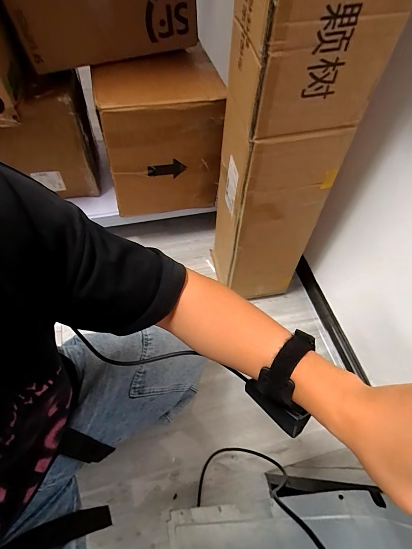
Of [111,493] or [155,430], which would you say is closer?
[111,493]

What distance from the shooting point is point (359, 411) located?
0.794ft

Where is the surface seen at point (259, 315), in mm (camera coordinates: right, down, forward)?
(56, 43, 317)

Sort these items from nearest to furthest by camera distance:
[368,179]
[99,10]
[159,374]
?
[159,374] < [99,10] < [368,179]

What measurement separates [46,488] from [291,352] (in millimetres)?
374

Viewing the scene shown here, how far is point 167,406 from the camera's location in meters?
0.575

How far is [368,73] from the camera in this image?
470 millimetres

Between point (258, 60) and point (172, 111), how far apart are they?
0.302 metres

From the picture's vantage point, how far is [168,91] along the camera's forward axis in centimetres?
68.4

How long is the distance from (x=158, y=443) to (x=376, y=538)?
53.1cm

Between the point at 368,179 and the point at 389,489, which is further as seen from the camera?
the point at 368,179

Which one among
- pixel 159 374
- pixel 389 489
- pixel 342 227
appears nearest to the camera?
pixel 389 489

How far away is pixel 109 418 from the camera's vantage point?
0.475 m

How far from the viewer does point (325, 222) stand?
91.8 cm

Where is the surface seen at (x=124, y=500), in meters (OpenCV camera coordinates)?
(-0.182, 0.507, 0.655)

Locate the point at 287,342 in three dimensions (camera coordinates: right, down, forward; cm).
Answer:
(8.0, 6.7, 29.4)

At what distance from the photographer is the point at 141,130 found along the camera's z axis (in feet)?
2.305

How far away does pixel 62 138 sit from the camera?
786 millimetres

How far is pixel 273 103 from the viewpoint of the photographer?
1.531 ft

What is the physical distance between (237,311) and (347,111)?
1.366 ft

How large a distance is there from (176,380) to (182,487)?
29.8 centimetres

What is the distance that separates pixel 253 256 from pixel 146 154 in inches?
14.61

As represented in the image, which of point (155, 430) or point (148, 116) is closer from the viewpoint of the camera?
point (148, 116)
